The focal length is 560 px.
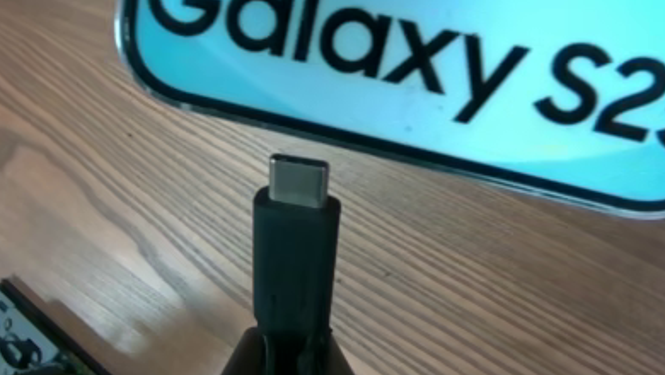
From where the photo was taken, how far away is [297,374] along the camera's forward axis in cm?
8.8

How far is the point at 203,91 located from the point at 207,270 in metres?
0.389

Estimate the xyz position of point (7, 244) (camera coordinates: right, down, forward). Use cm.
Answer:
(-32.1, 5.7, 52.4)

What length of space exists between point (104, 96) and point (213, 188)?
0.155 meters

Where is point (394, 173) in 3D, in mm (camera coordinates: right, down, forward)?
(42, -11, 387)

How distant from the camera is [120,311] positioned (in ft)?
1.520

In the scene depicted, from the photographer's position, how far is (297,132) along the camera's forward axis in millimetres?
64

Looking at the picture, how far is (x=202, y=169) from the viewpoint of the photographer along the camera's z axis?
1.468ft

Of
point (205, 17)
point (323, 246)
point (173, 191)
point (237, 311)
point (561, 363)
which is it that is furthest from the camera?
point (173, 191)

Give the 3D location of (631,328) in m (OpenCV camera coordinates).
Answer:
(0.167, 0.078, 0.328)

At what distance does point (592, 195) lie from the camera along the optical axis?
6.3cm

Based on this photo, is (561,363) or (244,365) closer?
(244,365)

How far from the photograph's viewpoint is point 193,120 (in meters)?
0.456

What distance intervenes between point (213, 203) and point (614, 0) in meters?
0.405

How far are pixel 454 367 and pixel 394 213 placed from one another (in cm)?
10.3

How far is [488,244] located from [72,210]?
364mm

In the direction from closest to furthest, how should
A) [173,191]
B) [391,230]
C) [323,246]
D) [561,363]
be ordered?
[323,246], [561,363], [391,230], [173,191]

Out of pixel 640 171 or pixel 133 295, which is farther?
pixel 133 295

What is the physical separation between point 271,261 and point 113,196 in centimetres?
43.6

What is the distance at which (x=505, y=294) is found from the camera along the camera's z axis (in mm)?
354

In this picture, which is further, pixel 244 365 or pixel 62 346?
pixel 62 346

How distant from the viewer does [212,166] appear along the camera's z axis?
0.443 metres

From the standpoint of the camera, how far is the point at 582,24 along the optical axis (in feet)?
0.186
